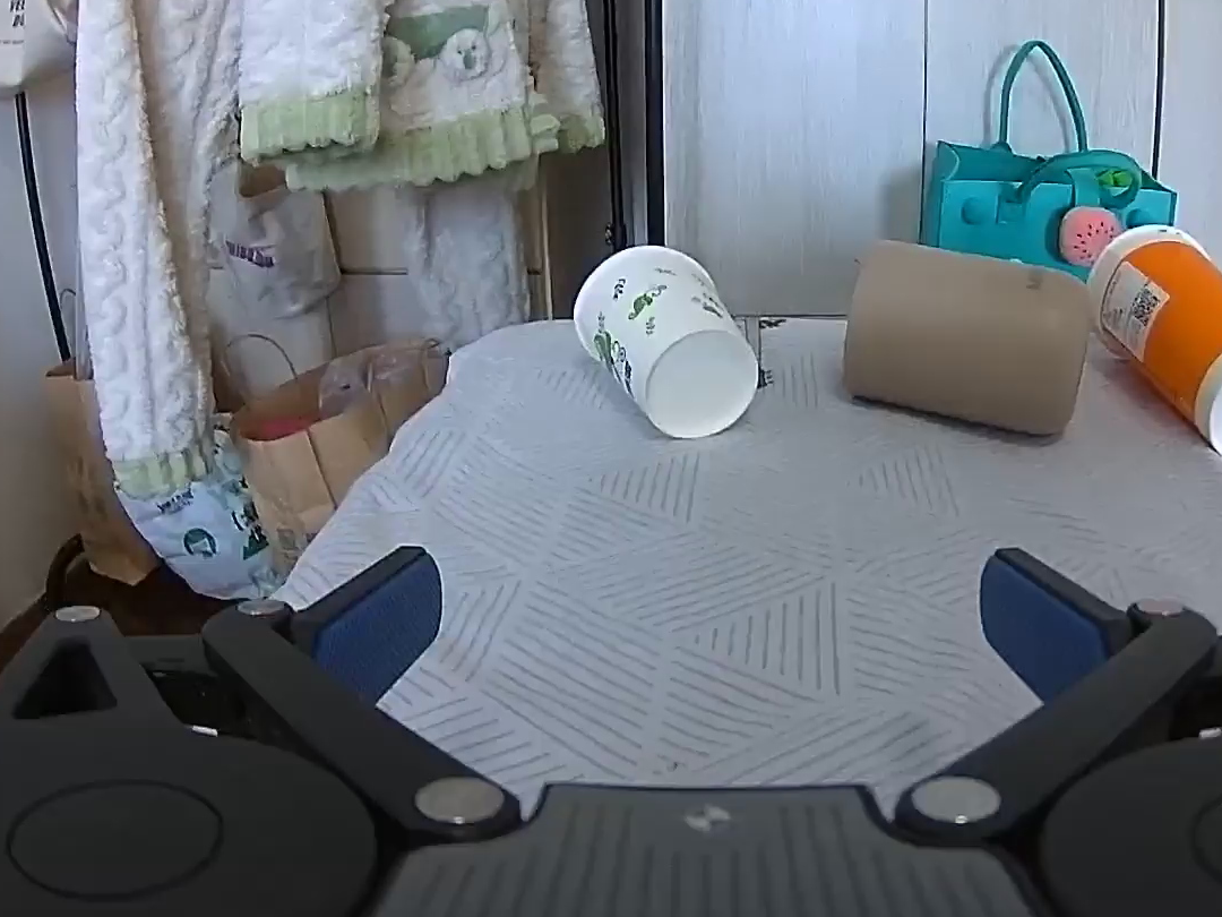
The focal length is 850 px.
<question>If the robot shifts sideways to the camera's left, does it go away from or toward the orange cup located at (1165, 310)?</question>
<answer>away from</answer>
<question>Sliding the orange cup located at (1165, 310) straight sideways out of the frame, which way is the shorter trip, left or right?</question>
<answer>right</answer>
